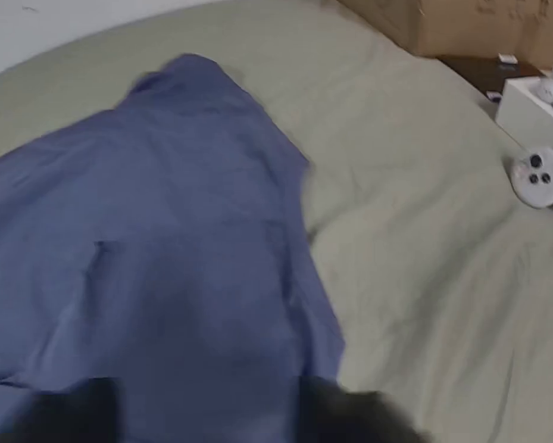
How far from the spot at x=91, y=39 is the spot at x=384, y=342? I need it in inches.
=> roughly 41.3 inches
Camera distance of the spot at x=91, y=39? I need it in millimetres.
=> roughly 807 millimetres
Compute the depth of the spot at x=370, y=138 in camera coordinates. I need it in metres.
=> roughly 0.378 metres
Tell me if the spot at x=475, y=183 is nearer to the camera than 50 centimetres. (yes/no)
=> yes
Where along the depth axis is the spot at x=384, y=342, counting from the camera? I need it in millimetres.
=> roughly 227 millimetres
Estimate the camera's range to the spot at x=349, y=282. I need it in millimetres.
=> roughly 260 millimetres
